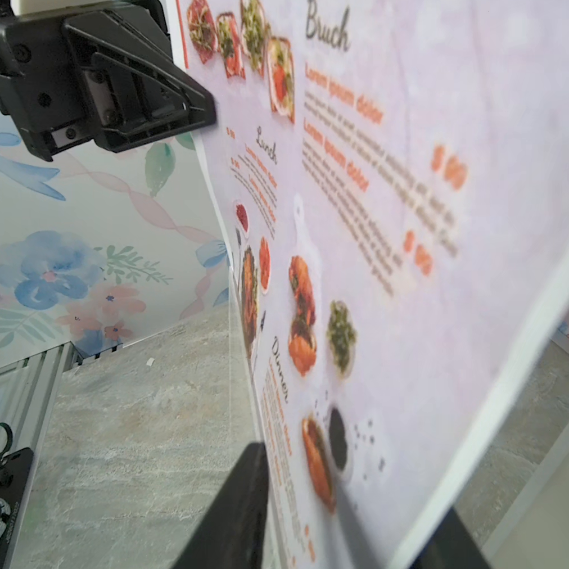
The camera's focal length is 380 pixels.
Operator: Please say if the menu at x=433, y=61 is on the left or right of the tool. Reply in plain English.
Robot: Right.
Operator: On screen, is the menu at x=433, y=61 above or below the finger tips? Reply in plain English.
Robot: In the photo, the menu at x=433, y=61 is above the finger tips.
